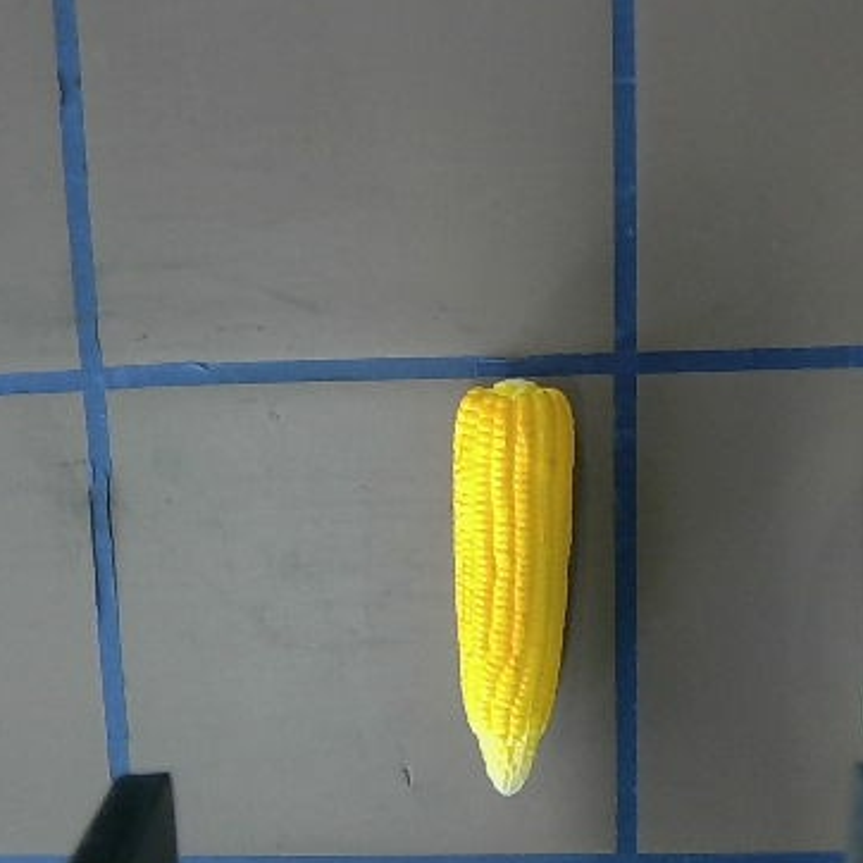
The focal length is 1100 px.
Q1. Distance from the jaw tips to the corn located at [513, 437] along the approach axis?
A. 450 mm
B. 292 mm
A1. B.

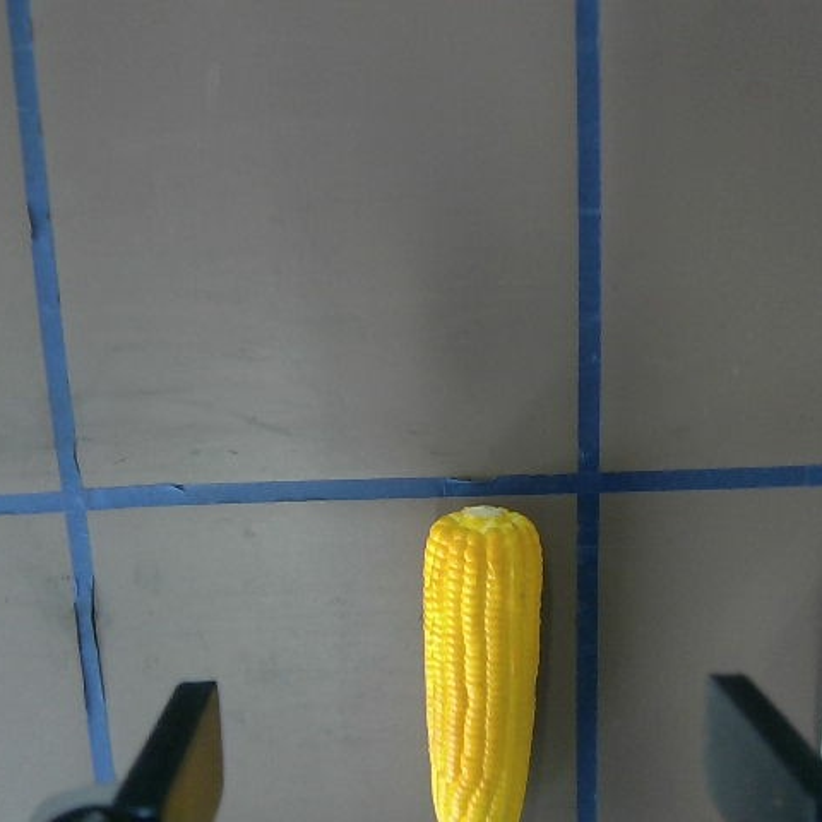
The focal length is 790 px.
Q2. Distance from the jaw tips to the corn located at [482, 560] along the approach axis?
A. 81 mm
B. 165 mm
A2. B.

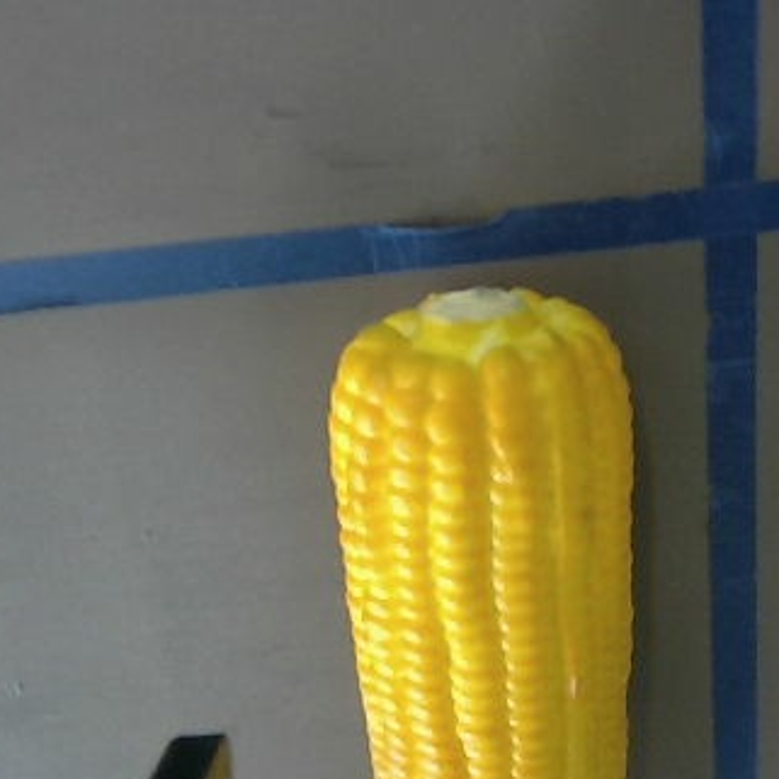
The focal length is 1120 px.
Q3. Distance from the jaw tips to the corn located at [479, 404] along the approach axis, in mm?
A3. 20 mm

